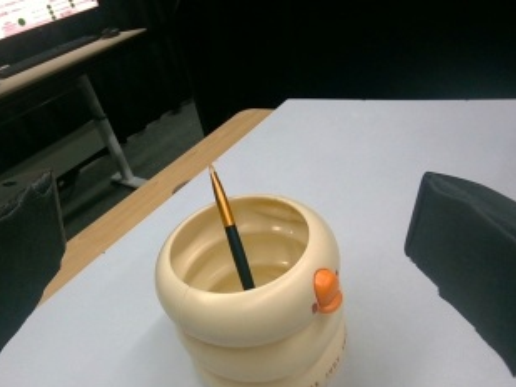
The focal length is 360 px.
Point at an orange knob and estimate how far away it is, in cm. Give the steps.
Position in the image: (328, 292)
Endpoints: (323, 268), (331, 311)
Size in pixels = √((331 − 323)² + (311 − 268)²) = 44 px
True size ≈ 2.1 cm
Distance from the camera = focal length × true size / size in pixels = 360 × 2.1 / 44 = 17.2 cm
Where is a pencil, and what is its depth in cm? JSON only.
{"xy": [222, 202], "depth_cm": 22.0}
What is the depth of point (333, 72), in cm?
93.9
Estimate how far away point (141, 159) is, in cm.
223.3
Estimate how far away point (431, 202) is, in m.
0.080
